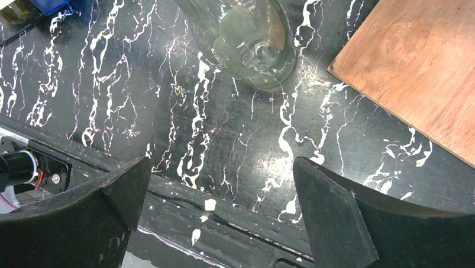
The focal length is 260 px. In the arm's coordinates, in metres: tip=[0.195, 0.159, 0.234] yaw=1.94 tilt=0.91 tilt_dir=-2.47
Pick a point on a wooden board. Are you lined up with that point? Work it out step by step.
Wooden board: at (404, 60)
Going straight down, the gripper lands at: (277, 138)
Error right in the image ≈ 0.148 m
Error up in the image ≈ 0.093 m
Image right, in the arm's axes = (cos(yaw), sin(yaw)) = (cos(1.94), sin(1.94)) = (-0.361, 0.933)
Image up, in the arm's axes = (-sin(yaw), cos(yaw)) = (-0.933, -0.361)
Move = error right × image right + error up × image up = 0.148 × (-0.361, 0.933) + 0.093 × (-0.933, -0.361) = (-0.140, 0.105) m
New position = tip + move = (0.195, 0.159) + (-0.140, 0.105) = (0.055, 0.264) m
Length of the move = √((-0.140)² + 0.105²) = 0.175 m
Lined up (within 0.02 m)? 0.175 ≥ 0.02, so no
